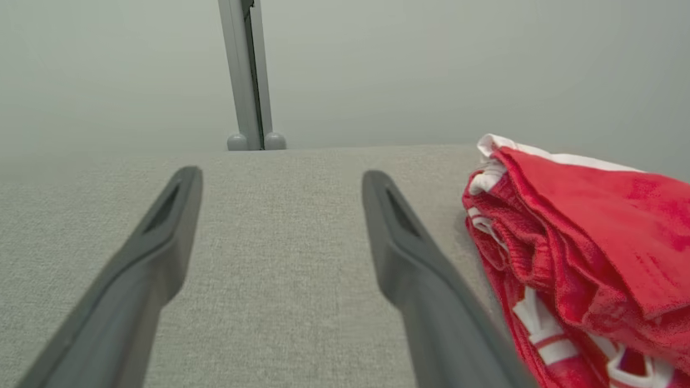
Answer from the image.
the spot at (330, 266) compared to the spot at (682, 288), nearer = spot at (682, 288)
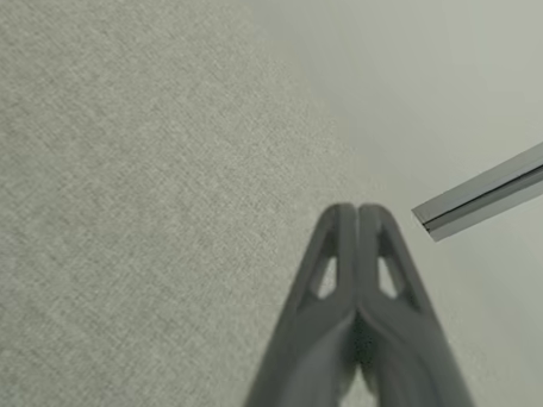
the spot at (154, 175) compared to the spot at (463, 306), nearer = spot at (154, 175)
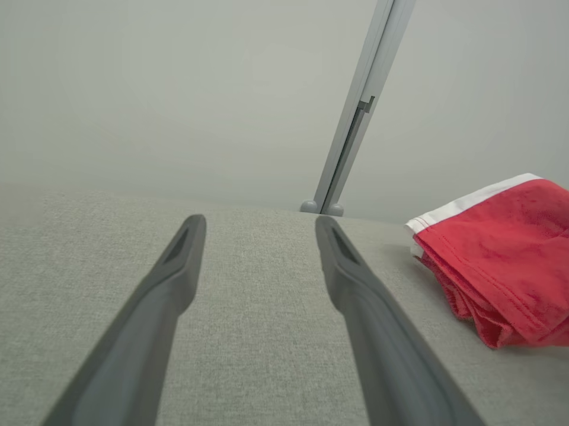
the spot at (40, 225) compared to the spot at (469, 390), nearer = spot at (469, 390)
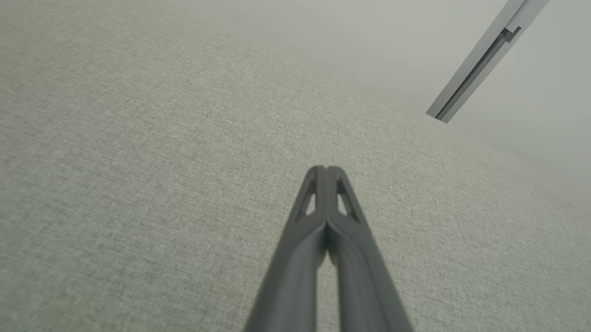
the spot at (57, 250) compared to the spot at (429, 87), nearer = spot at (57, 250)
